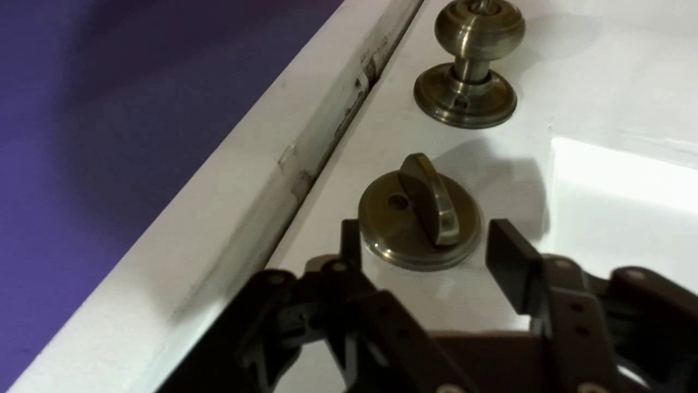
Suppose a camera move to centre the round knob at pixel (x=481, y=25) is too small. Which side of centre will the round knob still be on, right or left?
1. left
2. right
2
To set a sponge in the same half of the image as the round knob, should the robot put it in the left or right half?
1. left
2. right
2
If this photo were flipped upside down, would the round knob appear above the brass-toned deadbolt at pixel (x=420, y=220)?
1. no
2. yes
1
